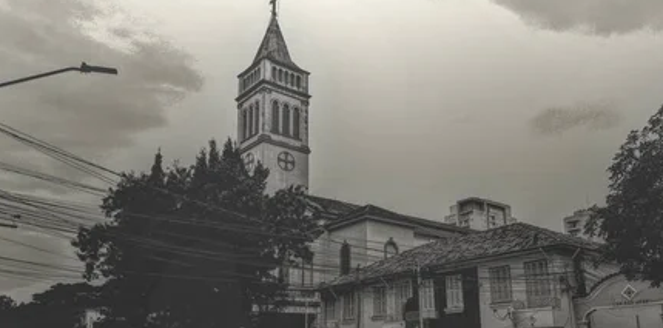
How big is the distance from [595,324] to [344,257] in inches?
964

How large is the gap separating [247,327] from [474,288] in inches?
449

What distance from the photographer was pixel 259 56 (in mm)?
69517

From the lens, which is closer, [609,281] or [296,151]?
[609,281]

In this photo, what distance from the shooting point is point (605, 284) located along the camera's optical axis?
84.4ft

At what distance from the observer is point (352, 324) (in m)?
37.1

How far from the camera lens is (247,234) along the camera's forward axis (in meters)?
29.0

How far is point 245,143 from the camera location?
2544 inches

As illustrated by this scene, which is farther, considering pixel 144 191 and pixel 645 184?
pixel 144 191

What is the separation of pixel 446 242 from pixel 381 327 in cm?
635

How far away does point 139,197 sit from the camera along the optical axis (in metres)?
30.0

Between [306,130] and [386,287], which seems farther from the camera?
[306,130]

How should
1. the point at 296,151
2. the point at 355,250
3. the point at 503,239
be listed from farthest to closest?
the point at 296,151
the point at 355,250
the point at 503,239

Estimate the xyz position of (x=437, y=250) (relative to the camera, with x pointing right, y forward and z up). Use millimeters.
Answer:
(6159, 34861, -5038)

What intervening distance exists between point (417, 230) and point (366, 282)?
47.3 ft

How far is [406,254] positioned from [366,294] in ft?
11.9

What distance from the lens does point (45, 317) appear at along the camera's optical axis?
56.8 m

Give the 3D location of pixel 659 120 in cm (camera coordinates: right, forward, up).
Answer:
(899, 1624, 119)

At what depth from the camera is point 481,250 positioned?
99.6 ft

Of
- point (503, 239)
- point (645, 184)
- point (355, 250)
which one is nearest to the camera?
point (645, 184)

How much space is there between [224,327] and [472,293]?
12.3m

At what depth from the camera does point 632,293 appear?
2520cm

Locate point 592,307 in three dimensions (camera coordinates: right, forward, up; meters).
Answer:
(11.42, 25.69, -6.27)
